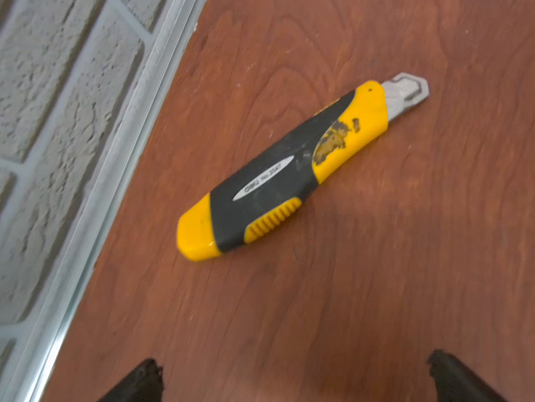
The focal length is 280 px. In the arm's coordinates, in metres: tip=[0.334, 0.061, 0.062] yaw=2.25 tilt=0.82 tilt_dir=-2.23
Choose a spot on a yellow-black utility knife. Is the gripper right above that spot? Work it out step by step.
Yellow-black utility knife: at (266, 191)
Going straight down, the gripper lands at: (324, 346)
Offset right in the picture ≈ -0.025 m
Offset up in the picture ≈ 0.071 m
Picture right, in the arm's axes = (cos(yaw), sin(yaw)) = (cos(2.25), sin(2.25)) = (-0.628, 0.778)
Picture up, in the arm's axes = (-sin(yaw), cos(yaw)) = (-0.778, -0.628)
Move = offset right × picture right + offset up × picture up = -0.025 × (-0.628, 0.778) + 0.071 × (-0.778, -0.628) = (-0.040, -0.064) m
New position = tip + move = (0.334, 0.061) + (-0.040, -0.064) = (0.294, -0.003) m
Distance to move = √((-0.040)² + (-0.064)²) = 0.075 m
Lined up (within 0.02 m)? 0.075 ≥ 0.02, so no
